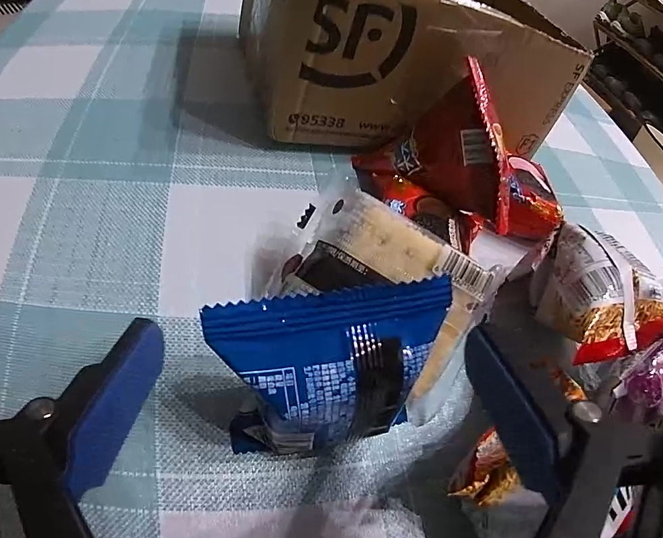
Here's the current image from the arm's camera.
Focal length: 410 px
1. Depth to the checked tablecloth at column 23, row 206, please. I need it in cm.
15.2 cm
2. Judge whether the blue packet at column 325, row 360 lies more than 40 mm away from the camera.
yes
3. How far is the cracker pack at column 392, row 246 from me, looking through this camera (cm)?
17.0 cm
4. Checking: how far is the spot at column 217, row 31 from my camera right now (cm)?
30.0 cm
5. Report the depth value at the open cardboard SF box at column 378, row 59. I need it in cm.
19.7 cm
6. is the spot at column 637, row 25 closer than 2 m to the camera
yes
